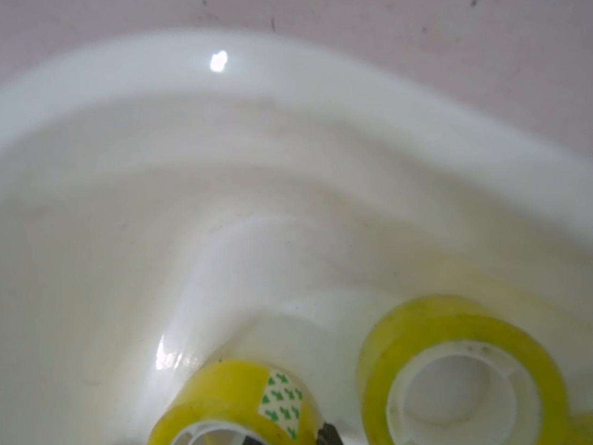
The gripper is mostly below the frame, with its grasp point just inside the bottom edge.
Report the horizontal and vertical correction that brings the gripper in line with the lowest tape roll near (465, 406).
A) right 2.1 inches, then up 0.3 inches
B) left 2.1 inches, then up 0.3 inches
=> A
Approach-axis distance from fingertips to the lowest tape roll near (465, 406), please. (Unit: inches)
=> 0.3 inches
